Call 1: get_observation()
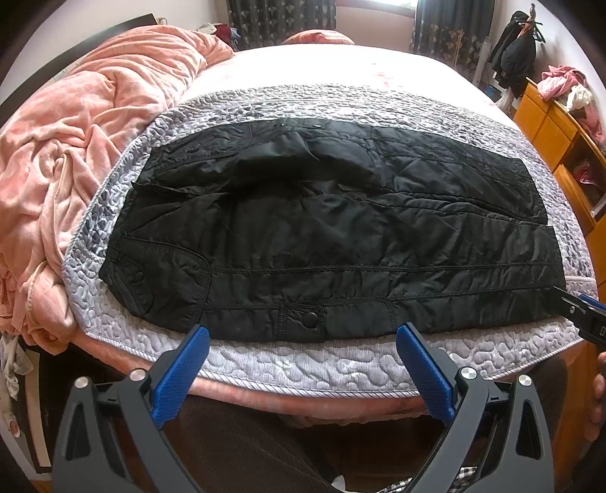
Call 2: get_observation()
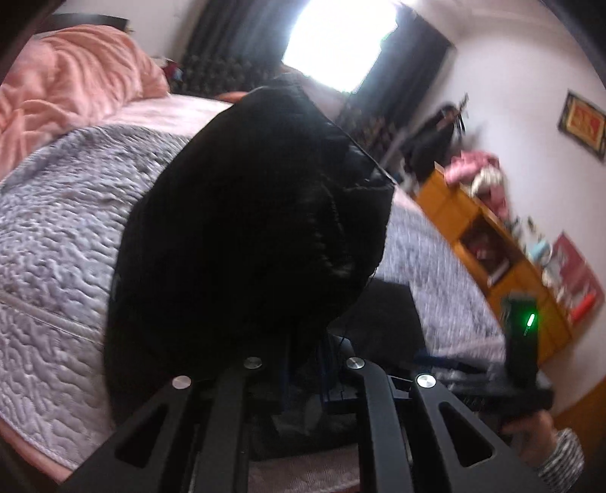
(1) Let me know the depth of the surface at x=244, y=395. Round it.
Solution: Roughly 6 cm
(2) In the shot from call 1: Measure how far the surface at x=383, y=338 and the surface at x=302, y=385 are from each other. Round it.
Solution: Roughly 11 cm
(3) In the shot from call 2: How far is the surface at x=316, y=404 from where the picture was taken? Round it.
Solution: Roughly 21 cm
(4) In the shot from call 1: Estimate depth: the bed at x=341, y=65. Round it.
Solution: Roughly 71 cm
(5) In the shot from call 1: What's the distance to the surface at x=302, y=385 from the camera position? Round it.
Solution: Roughly 23 cm
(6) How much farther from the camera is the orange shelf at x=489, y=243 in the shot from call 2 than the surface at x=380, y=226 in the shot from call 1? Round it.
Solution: 127 cm
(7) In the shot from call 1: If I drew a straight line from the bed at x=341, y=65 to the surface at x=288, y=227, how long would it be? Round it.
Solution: Roughly 88 cm
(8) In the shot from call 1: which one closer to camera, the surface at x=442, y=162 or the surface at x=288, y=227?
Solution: The surface at x=288, y=227
